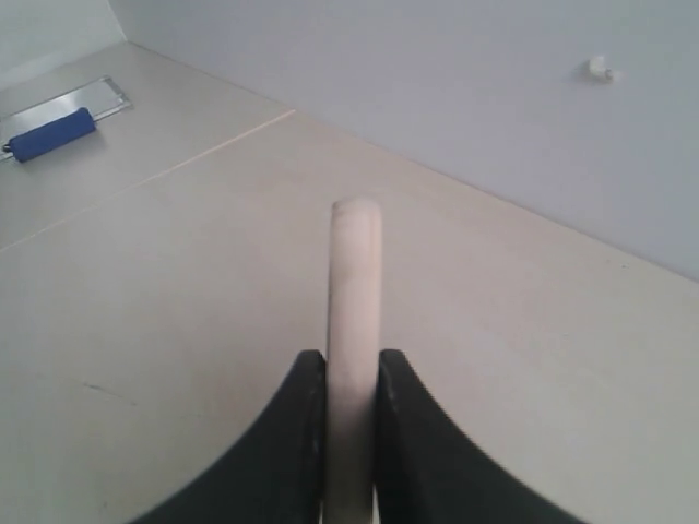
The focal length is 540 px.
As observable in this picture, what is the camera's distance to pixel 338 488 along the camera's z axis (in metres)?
0.099

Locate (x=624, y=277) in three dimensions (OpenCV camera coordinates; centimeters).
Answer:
(18.3, 2.4, 36.0)

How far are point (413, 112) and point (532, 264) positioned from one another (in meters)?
0.210

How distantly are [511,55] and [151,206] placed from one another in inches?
18.31

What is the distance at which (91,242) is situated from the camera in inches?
24.76

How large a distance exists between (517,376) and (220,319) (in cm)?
24.0

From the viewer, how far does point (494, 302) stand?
37.3 cm

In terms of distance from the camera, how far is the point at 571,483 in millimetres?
261

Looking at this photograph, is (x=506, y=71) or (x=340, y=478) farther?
(x=506, y=71)

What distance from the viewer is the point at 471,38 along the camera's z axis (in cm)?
40.9

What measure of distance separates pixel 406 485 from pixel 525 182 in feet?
1.292

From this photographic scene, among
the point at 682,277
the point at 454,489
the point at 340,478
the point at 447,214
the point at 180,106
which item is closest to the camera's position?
the point at 454,489

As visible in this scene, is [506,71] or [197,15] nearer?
[506,71]

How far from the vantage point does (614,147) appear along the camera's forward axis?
345mm

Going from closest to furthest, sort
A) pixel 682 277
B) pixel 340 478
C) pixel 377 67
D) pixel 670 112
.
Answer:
pixel 340 478 < pixel 670 112 < pixel 682 277 < pixel 377 67

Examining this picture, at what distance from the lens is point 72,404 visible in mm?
408

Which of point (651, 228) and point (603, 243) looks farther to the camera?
point (603, 243)

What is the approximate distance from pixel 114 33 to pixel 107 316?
169.7 centimetres

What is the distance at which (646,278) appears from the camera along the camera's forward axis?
13.92 inches

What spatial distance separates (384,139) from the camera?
60.9cm

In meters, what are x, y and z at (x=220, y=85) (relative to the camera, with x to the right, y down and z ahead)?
(-0.248, -0.303, 1.052)

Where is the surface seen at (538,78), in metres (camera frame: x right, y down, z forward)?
(0.131, -0.112, 0.370)

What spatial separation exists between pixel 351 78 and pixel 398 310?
0.320m
